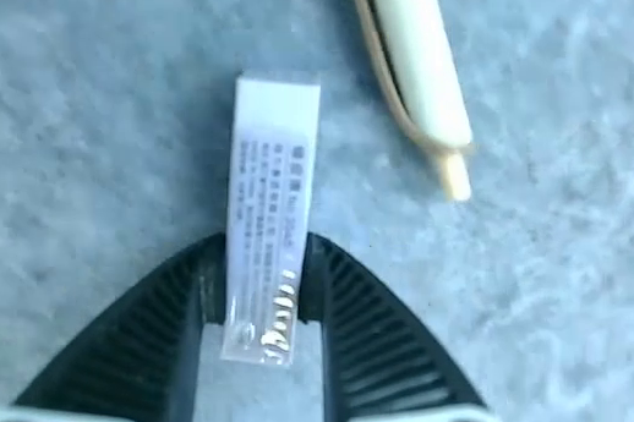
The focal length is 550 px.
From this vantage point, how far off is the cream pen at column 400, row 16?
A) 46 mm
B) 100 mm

B

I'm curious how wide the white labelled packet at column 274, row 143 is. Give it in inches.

0.6 in

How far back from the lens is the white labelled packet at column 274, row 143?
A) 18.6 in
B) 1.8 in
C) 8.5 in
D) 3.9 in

D

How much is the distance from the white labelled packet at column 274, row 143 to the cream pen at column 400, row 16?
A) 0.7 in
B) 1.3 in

B

